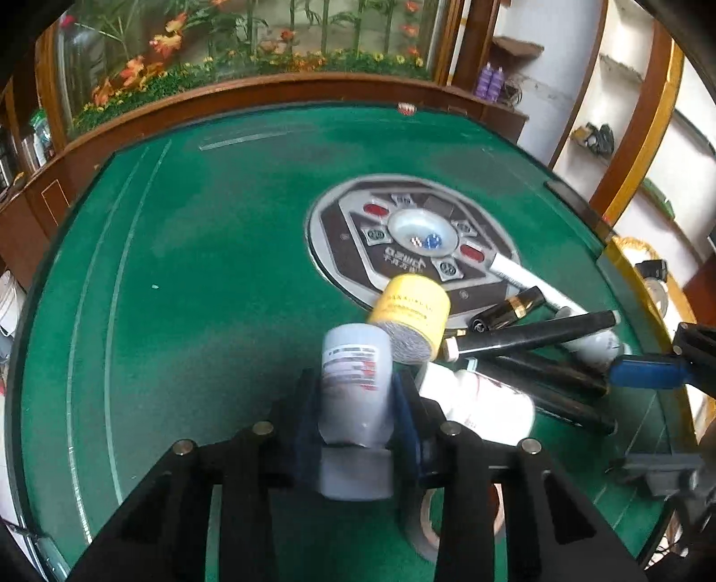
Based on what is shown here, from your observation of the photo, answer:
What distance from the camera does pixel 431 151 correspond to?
13.58 inches

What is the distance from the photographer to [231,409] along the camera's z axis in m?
0.125

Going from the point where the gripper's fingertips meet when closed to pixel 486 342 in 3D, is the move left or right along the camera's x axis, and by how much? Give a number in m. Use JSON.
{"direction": "right", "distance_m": 0.072}

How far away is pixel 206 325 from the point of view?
151 millimetres

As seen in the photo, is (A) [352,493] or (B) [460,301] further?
(B) [460,301]

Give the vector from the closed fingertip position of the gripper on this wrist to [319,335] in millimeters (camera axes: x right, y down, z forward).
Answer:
(-20, -16, 27)

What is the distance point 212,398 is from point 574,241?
0.415 metres

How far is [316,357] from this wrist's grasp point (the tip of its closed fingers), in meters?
0.029

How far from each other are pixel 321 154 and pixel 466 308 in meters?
0.243

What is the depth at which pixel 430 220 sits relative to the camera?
0.770 ft

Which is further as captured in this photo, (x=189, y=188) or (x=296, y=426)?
(x=189, y=188)

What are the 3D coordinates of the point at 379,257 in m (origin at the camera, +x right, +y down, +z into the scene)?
(0.017, -0.033, 0.199)

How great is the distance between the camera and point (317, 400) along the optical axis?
99 mm

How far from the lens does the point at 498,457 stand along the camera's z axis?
6.3cm

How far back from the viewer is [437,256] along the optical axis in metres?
0.208

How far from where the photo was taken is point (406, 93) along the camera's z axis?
1.006m

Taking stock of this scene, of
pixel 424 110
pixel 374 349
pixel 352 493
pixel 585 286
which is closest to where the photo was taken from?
pixel 352 493

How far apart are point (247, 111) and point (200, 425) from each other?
513mm

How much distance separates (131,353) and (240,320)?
0.264 ft

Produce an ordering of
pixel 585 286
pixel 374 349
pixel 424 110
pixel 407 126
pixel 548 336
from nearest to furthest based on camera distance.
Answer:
pixel 374 349, pixel 548 336, pixel 585 286, pixel 407 126, pixel 424 110

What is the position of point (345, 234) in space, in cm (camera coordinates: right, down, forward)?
(-0.8, -5.3, 21.0)

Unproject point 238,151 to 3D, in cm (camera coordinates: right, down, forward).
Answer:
(-14.7, -19.1, 29.0)

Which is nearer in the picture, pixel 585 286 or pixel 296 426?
pixel 296 426

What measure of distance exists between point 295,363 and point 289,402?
0.053 meters

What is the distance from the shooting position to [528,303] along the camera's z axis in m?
0.168

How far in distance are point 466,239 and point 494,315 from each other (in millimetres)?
93

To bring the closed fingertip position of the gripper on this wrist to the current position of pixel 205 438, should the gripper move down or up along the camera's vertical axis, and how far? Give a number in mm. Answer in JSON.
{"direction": "down", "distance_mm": 34}
